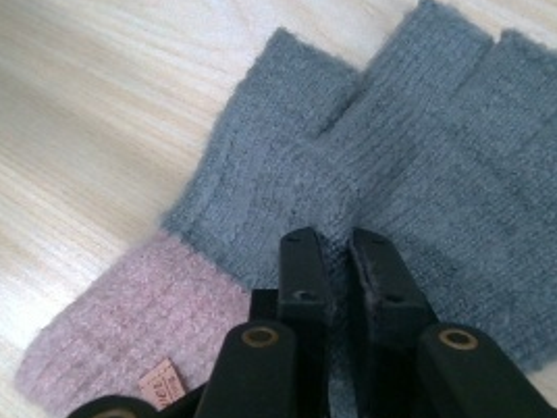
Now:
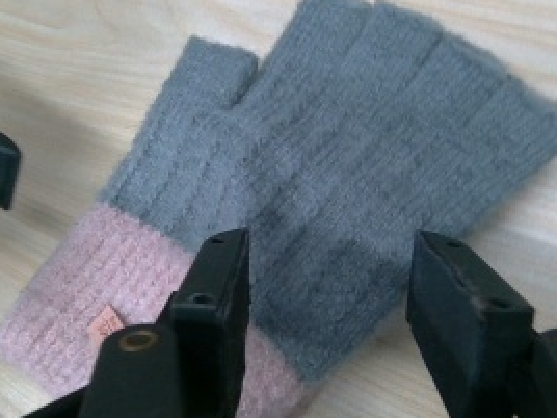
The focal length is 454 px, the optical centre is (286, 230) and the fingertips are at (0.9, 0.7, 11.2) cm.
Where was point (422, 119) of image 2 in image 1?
[532, 196]
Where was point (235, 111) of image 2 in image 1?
[323, 141]
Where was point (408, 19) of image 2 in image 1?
[542, 59]
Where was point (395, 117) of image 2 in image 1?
[498, 189]
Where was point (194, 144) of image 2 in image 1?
[273, 180]
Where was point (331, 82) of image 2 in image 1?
[431, 129]
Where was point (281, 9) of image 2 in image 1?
[362, 17]
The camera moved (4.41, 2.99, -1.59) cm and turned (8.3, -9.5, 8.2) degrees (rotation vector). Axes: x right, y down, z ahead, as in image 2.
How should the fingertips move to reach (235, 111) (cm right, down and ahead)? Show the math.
In image 1: (323, 141)
Lens distortion: small
Without the rotation = (323, 141) rotated by (-8.3, 9.5, -8.2) degrees = (390, 197)
Parallax in x = 390 - 235 = 155 px
Pixels from centre = 390 - 286 = 104 px
Depth = (focal length · move right - pixels from centre · move ahead) / parallax = (454 · 4.41 - 104 · (-1.59)) / 155 = (2002.14 - (-165.36)) / 155 = 2167.5 / 155 = 14.0 cm
Right of the camera = (x - centre x) · depth / focal length = (235 - 286) · 14.0 / 454 = -1.6 cm
Down from the camera = (y - centre y) · depth / focal length = (111 - 230) · 14.0 / 454 = -3.7 cm
Offset = (right, down, depth) - fingertips = (-1.6, -3.7, 14.0) - (0.9, 0.7, 11.2) = (-2.5, -4.4, 2.8) cm
Between the fingers? no
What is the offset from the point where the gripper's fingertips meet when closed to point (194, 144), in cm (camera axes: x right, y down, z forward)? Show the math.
In image 1: (273, 180)
Lens distortion: small
Without the rotation = (273, 180) rotated by (-8.3, 9.5, -8.2) degrees = (346, 243)
Parallax in x = 346 - 194 = 152 px
Pixels from centre = 346 - 286 = 60 px
Depth = (focal length · move right - pixels from centre · move ahead) / parallax = (454 · 4.41 - 60 · (-1.59)) / 152 = (2002.14 - (-95.4)) / 152 = 2097.54 / 152 = 13.8 cm
Right of the camera = (x - centre x) · depth / focal length = (194 - 286) · 13.8 / 454 = -2.8 cm
Down from the camera = (y - centre y) · depth / focal length = (144 - 230) · 13.8 / 454 = -2.6 cm
Offset = (right, down, depth) - fingertips = (-2.8, -2.6, 13.8) - (0.9, 0.7, 11.2) = (-3.7, -3.3, 2.6) cm
Between the fingers? no
